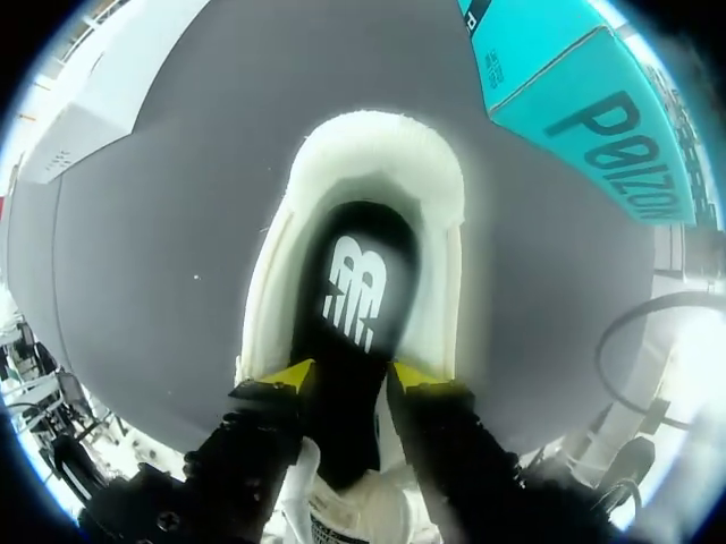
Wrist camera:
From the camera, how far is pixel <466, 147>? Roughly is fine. 0.16 m
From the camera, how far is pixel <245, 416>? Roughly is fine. 0.07 m
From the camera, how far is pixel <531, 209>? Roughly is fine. 0.17 m
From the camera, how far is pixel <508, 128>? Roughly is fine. 0.16 m
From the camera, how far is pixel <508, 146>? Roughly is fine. 0.16 m
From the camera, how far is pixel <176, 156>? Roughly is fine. 0.15 m
